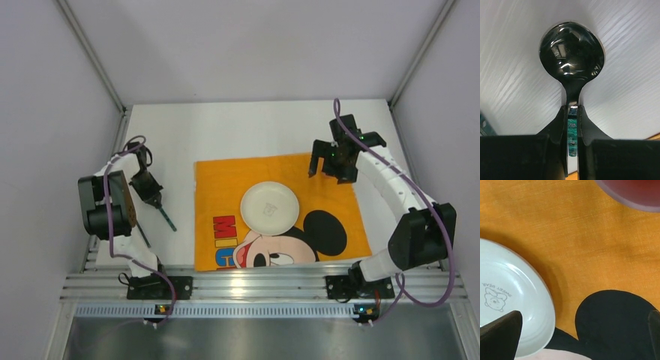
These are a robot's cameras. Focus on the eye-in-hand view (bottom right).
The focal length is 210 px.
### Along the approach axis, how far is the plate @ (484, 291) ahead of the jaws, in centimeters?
About 11.0 cm

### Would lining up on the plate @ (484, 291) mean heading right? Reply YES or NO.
NO

